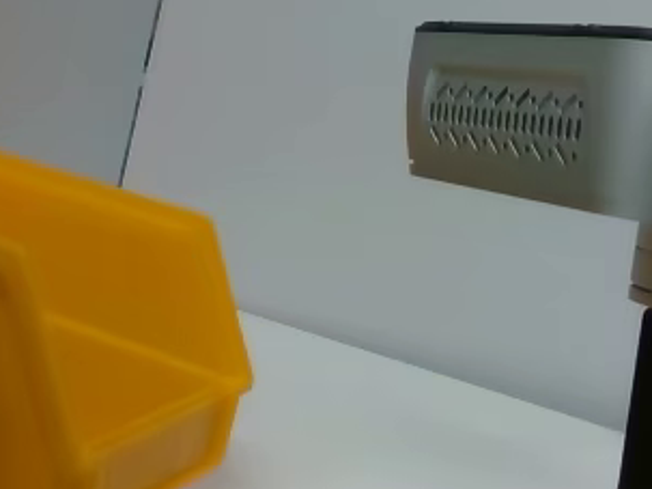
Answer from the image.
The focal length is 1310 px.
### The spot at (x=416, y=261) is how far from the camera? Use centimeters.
87.0 cm

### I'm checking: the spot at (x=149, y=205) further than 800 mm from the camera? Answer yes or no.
No

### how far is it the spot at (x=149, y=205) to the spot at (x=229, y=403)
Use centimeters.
8.8 cm

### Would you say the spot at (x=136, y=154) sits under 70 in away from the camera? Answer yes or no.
Yes

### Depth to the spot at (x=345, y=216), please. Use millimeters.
878 mm

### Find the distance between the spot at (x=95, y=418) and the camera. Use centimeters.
54.0 cm

